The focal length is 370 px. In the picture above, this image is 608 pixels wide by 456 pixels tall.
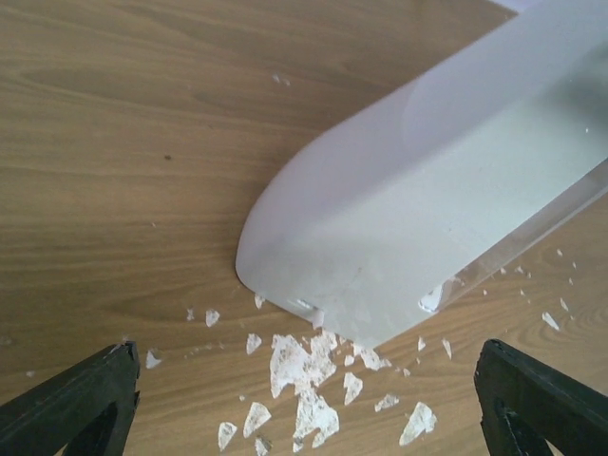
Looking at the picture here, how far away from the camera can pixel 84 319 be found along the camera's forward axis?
0.18 metres

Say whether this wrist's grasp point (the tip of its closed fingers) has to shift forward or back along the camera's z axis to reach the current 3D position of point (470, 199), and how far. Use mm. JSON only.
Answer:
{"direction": "forward", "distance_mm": 46}

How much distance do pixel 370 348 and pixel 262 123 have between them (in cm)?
17.5

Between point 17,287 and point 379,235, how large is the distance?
0.550 ft

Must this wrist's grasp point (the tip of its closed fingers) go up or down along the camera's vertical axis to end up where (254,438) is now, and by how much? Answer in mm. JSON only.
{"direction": "down", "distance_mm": 71}

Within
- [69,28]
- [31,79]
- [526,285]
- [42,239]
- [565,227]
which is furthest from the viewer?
[565,227]

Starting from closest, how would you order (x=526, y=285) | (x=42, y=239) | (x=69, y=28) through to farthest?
1. (x=42, y=239)
2. (x=69, y=28)
3. (x=526, y=285)

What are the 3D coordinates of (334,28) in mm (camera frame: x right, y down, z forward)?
(32, -203, 370)

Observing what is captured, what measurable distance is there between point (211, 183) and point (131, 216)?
53mm

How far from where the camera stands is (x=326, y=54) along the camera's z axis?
1.137ft

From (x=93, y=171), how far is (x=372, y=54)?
297 mm

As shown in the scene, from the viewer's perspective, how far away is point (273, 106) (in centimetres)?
28.9

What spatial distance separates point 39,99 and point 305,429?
23.9 cm

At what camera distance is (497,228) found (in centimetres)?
14.6

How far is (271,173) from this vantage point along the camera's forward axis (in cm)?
26.3

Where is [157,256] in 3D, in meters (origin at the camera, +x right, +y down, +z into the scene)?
(-0.080, 0.014, 0.205)

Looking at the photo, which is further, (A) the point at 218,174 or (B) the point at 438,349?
(B) the point at 438,349

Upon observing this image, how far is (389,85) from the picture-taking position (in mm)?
372

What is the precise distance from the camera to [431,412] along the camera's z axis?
0.24 metres

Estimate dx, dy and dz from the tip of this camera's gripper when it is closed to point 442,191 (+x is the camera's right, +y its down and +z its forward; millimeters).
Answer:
(53, -50, 47)

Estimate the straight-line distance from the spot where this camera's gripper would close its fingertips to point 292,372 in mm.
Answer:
125

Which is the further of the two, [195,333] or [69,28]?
[69,28]

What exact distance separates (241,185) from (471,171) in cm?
15.2

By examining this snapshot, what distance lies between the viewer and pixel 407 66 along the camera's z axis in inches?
15.81

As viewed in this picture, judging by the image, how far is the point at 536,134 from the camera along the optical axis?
0.12 meters

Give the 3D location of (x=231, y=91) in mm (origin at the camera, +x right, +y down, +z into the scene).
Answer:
(-53, -104, 277)

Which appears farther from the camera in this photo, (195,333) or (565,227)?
(565,227)
